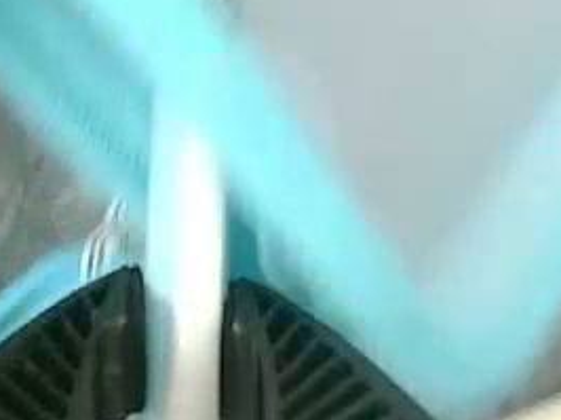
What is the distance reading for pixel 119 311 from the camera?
4.67 inches

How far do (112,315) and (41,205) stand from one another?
131 mm

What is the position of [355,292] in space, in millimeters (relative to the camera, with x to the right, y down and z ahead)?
(10, 11, 133)

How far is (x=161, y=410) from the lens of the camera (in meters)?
0.13

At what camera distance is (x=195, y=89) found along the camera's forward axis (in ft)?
0.41

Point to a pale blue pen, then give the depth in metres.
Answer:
[184, 207], 0.127 metres

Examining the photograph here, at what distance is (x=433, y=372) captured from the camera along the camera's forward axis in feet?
0.46

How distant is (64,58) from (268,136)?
3.0 cm

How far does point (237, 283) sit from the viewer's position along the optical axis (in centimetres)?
13.3

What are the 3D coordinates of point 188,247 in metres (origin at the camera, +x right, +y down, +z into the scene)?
(-0.012, 0.005, 0.126)

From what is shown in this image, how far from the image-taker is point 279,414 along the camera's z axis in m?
0.11

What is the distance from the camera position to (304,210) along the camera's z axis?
0.13m

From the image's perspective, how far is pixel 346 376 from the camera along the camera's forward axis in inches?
4.46

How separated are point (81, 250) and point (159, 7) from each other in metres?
0.14

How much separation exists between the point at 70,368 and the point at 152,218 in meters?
0.03
